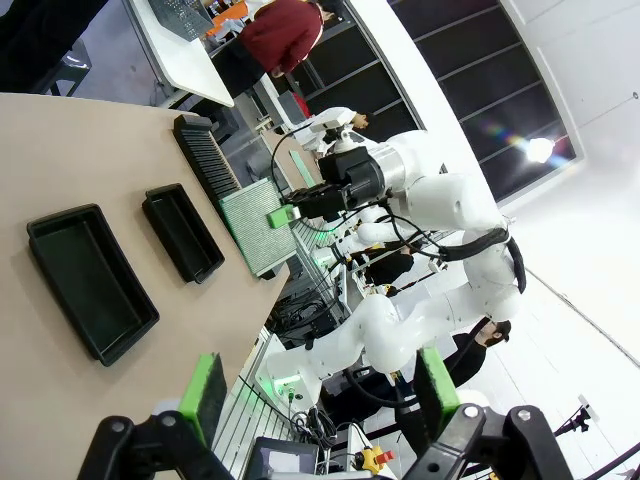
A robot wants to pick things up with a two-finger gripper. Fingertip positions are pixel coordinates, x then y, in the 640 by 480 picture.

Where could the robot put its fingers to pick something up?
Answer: [[132, 319], [151, 335]]

